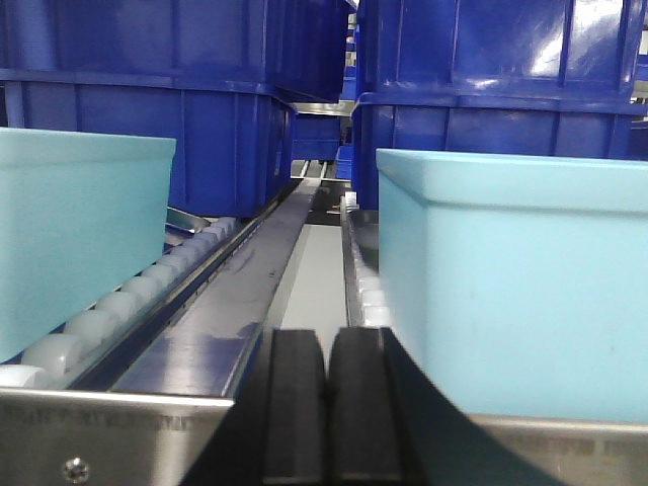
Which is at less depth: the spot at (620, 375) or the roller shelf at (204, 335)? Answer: The spot at (620, 375), it seems.
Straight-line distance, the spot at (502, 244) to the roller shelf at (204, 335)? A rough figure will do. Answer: It comes to 17 cm.
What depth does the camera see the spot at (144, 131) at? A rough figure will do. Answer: The spot at (144, 131) sits about 61 cm away.
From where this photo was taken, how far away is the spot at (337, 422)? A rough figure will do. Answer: About 8 cm from the camera.
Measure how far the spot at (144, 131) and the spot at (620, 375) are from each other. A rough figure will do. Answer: roughly 55 cm
